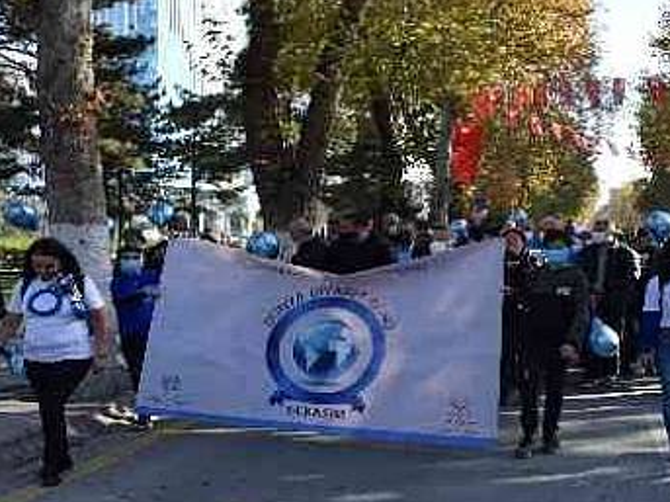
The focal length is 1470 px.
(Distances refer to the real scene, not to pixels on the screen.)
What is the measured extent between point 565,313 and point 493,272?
727 mm

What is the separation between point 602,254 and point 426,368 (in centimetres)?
564

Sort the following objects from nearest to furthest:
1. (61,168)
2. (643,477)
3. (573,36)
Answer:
(643,477) → (61,168) → (573,36)

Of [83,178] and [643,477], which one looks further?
[83,178]

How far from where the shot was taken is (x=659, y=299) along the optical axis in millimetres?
10309

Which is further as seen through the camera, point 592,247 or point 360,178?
point 360,178

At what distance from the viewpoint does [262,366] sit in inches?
454

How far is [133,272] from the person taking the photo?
42.7 feet

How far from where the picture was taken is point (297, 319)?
11.5 metres

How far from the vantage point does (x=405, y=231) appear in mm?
18468

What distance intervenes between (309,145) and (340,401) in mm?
11281

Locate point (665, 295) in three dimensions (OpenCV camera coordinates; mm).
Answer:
(2295, 312, 10177)

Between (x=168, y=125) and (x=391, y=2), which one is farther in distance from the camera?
(x=168, y=125)

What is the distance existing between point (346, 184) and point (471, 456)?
4085 centimetres

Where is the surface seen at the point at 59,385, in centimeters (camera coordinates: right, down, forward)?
(-178, 87, 951)

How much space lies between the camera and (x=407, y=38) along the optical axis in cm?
2219

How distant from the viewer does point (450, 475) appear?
9.81m

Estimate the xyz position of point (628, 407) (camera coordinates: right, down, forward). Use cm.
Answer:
(274, 146, 1367)

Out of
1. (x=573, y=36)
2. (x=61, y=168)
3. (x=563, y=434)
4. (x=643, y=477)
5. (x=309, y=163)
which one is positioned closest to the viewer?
(x=643, y=477)

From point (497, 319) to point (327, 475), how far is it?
1.94 metres

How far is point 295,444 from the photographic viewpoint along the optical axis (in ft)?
37.0

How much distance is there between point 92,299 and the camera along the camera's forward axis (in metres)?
9.68

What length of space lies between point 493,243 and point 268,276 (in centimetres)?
189
